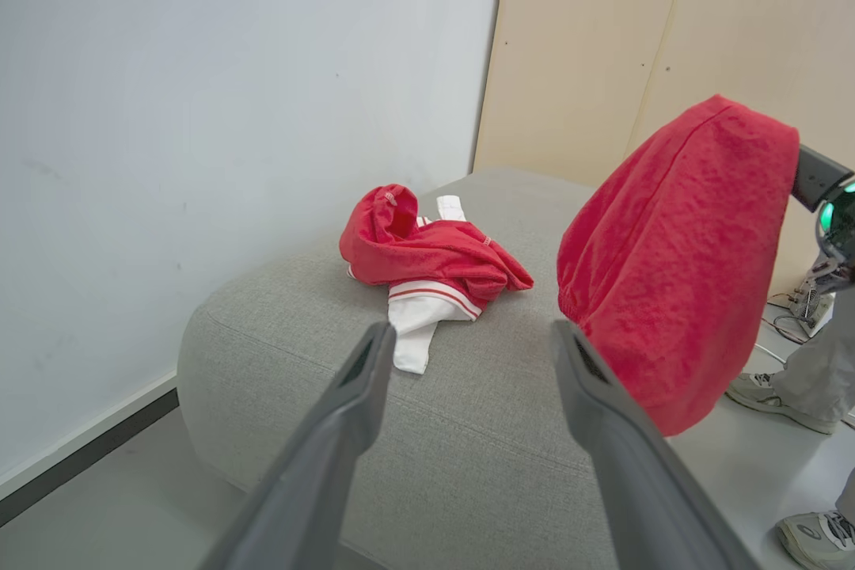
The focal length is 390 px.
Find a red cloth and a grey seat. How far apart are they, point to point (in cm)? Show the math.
Red cloth: at (672, 234), depth ≈ 21.3 cm
Grey seat: at (475, 497), depth ≈ 33.4 cm
Offset in the image plane ≈ 23.4 cm
Depth offset = 33.4 - 21.3 = 12.1 cm
Total distance = sqrt(offset in the image plane^2 + depth offset^2) = sqrt(23.4^2 + 12.1^2) = 26.3 cm
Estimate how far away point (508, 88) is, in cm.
142.1
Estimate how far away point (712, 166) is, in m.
0.207
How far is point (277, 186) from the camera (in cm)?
74.8
